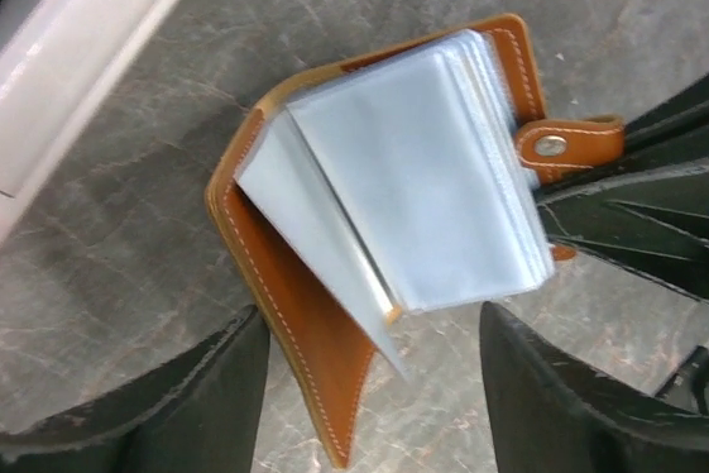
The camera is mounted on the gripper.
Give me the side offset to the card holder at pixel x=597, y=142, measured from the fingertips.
right 7.0 cm
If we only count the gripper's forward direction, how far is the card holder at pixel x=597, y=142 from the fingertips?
5.2 cm
